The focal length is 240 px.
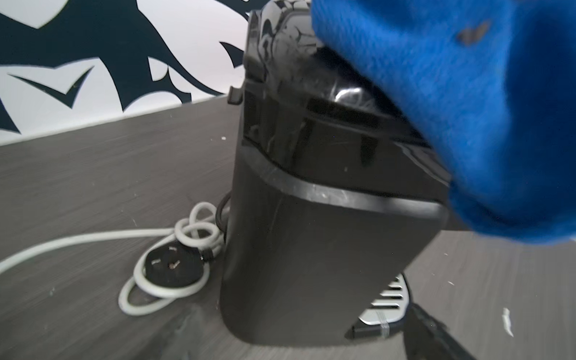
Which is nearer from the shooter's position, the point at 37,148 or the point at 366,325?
the point at 366,325

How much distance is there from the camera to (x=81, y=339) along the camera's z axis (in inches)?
7.91

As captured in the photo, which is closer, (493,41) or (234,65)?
(493,41)

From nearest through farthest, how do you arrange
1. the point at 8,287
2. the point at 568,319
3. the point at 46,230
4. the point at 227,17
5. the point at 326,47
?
the point at 326,47 → the point at 8,287 → the point at 46,230 → the point at 568,319 → the point at 227,17

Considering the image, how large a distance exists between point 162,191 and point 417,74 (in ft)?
1.041

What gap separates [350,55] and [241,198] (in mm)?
83

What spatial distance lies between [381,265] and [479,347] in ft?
0.785

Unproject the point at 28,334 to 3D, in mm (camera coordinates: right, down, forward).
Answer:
(-202, 113, 197)

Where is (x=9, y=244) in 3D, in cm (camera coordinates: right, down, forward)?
(-25.8, 5.7, 23.7)

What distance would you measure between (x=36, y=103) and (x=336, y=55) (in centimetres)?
44.7

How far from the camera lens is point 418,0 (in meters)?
0.061

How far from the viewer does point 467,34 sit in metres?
0.060

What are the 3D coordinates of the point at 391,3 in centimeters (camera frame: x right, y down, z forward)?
(2.8, -4.4, 6.5)

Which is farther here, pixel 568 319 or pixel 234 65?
pixel 234 65

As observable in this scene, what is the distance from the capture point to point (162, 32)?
40.4 cm

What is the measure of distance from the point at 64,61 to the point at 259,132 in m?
0.394

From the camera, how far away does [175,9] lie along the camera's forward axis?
39.8 centimetres

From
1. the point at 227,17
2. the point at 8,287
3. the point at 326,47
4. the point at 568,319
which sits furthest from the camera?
the point at 227,17

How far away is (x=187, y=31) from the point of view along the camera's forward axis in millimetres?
428

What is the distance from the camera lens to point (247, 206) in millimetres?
126

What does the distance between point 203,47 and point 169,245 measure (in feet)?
1.211

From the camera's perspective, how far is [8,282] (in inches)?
8.53

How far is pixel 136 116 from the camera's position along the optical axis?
0.403 metres
